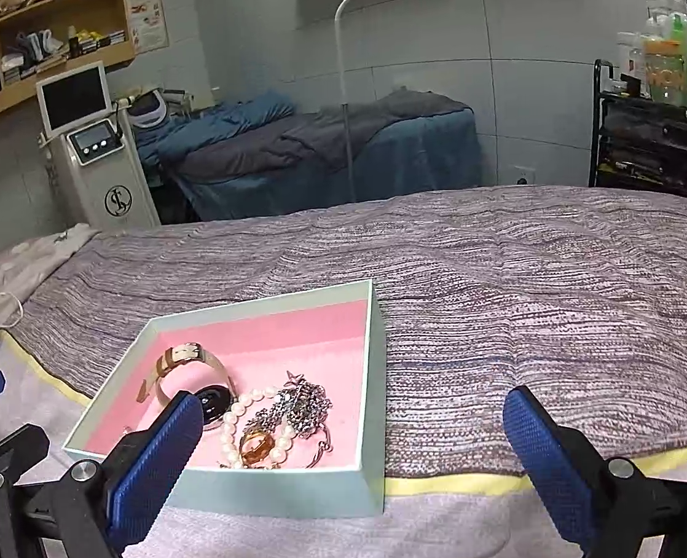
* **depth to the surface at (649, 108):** 0.46 metres
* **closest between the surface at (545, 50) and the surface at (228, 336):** The surface at (228, 336)
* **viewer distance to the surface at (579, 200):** 0.38 metres
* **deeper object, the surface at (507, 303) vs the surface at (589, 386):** The surface at (507, 303)
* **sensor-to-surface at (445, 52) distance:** 1.23 metres
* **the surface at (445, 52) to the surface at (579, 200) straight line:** 1.16 metres
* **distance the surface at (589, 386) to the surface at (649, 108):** 0.61 metres
